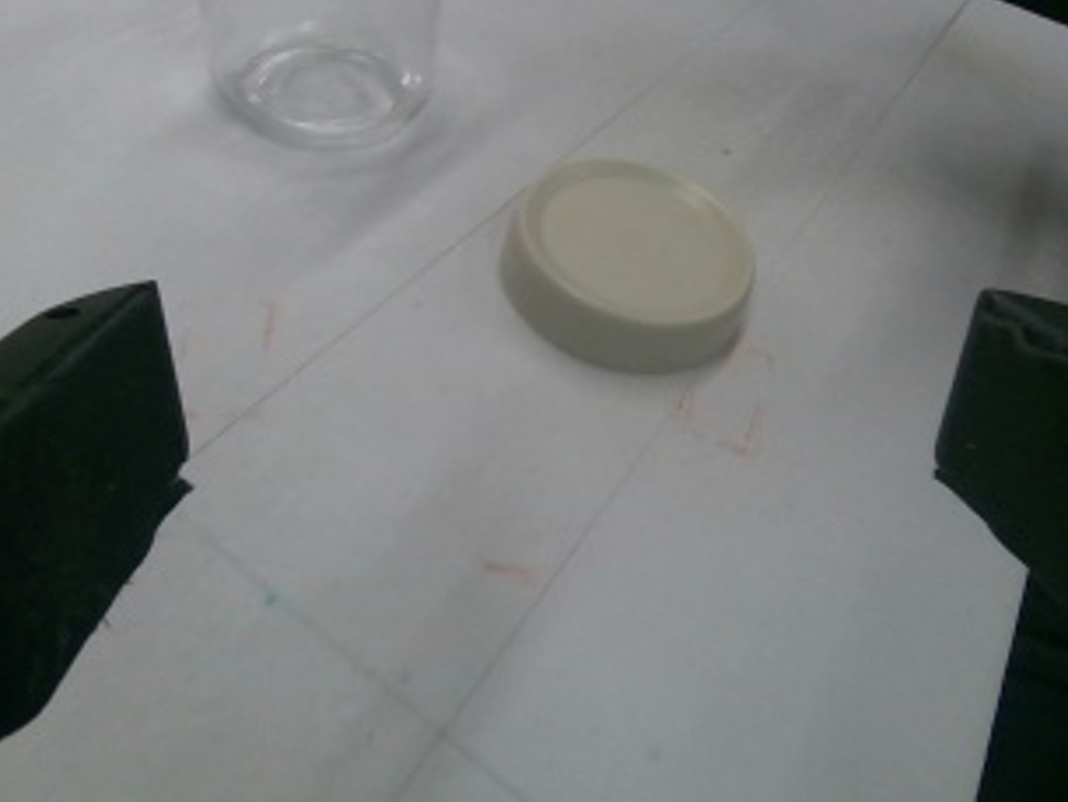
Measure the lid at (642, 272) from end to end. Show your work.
Physical size ≈ 8.1 cm
Endpoints: (507, 227), (743, 306)
Size in pixels = sqrt((743 - 507)^2 + (306 - 227)^2) = 249 px
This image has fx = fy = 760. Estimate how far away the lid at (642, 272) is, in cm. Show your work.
Distance = focal length * physical size / size in pixels = 760 * 8.1 / 249 = 24.7 cm
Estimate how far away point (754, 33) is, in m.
0.396
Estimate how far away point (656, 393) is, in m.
0.237
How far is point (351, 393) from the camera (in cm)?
21.8
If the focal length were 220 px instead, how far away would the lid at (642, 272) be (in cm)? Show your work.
Distance = focal length * physical size / size in pixels = 220 * 8.1 / 249 = 7.2 cm
